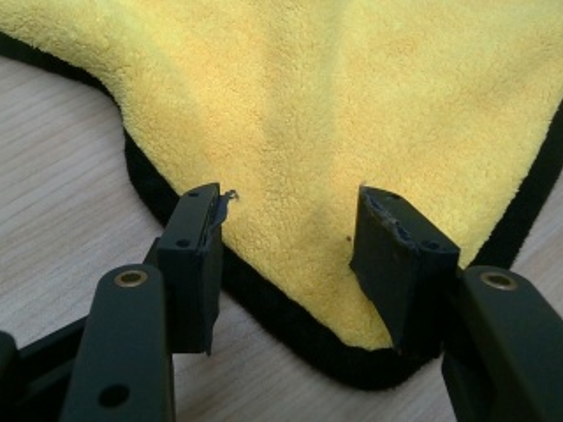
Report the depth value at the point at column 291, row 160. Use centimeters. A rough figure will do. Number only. 12
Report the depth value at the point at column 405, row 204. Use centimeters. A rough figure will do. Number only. 9
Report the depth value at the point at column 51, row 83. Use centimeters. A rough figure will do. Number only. 14
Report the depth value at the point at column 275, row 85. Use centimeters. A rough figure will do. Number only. 13
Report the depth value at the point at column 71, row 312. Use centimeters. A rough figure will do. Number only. 10
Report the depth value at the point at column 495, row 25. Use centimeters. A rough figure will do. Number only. 17
